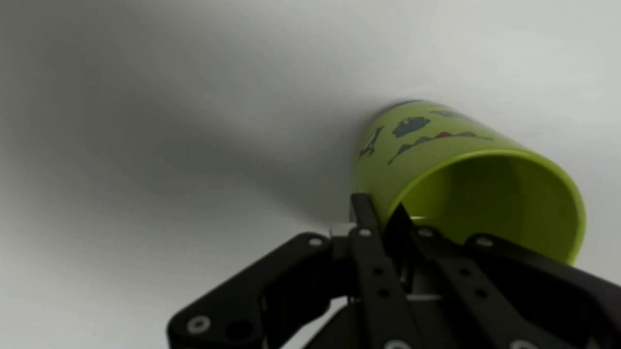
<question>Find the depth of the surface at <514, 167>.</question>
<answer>approx. 6.9 inches</answer>
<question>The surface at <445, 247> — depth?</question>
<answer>approx. 4.7 inches</answer>
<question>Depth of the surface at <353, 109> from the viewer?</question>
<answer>approx. 9.0 inches</answer>
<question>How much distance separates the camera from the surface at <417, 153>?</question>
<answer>approx. 5.8 inches</answer>
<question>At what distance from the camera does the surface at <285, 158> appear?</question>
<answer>approx. 9.4 inches</answer>
